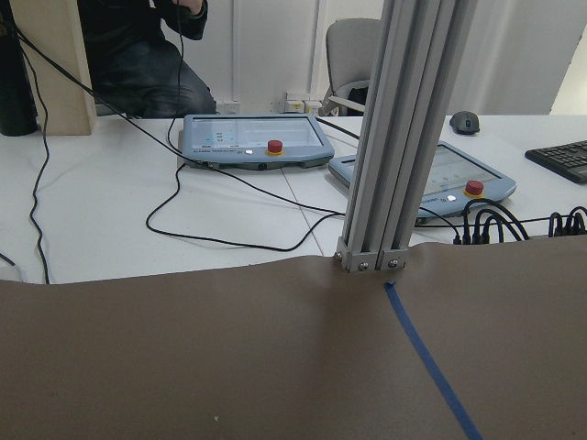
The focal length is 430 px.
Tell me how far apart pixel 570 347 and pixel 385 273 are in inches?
6.72

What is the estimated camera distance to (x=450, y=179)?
785mm

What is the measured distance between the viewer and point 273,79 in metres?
2.219

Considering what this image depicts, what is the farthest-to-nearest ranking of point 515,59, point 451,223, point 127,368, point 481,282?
1. point 515,59
2. point 451,223
3. point 481,282
4. point 127,368

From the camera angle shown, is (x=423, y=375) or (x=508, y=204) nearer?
(x=423, y=375)

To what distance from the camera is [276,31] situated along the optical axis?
82.28 inches

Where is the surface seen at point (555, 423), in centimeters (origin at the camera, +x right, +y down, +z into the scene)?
(19.0, 14.7, 30.7)

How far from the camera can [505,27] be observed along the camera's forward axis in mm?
2028

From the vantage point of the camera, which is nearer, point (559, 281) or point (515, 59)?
point (559, 281)

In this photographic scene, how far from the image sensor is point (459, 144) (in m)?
1.010

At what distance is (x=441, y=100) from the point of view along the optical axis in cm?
34.2

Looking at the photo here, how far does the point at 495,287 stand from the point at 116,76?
1.000m

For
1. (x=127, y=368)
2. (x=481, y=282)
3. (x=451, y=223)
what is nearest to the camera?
(x=127, y=368)

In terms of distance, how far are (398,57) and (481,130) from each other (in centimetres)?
88.5

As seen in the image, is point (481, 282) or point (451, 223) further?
point (451, 223)

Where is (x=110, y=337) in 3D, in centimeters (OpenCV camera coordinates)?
(-14.6, 9.3, 34.0)

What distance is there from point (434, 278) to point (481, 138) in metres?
0.747

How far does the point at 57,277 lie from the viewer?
549mm

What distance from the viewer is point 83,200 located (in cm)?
69.8

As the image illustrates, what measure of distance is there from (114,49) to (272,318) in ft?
3.108

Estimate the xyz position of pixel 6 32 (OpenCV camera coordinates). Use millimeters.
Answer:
(-530, -351, 782)

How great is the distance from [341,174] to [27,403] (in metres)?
0.598

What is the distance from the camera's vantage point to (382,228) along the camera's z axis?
39.9 cm
